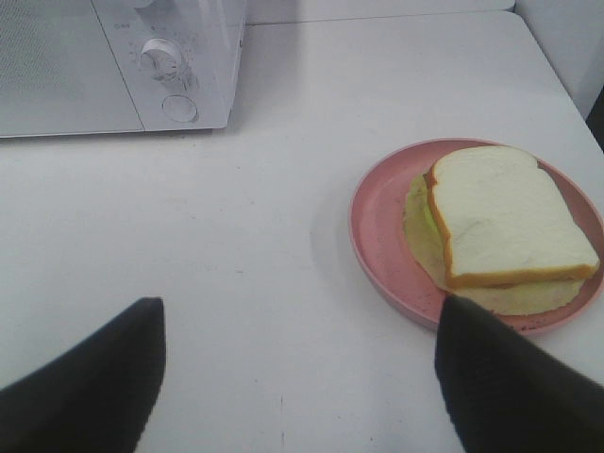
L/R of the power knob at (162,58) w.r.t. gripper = Left.
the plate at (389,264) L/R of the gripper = Right.
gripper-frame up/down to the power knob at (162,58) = Up: 45 millimeters.
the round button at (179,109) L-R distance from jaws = Left: 120 millimeters.
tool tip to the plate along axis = 261 millimeters.
